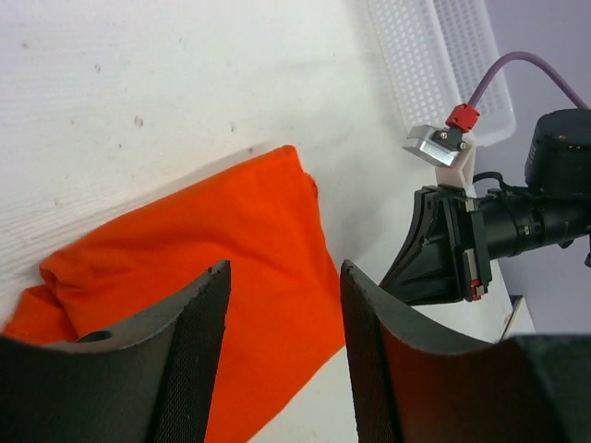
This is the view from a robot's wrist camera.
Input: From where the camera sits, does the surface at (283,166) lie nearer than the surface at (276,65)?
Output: Yep
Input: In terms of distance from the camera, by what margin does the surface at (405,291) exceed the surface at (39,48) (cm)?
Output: 10.2
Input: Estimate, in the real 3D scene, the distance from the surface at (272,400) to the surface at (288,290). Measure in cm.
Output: 9.3
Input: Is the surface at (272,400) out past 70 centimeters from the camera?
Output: Nope
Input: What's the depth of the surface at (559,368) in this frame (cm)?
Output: 3.3
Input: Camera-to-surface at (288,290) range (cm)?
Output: 33.3
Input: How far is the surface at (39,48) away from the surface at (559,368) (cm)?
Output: 31.2
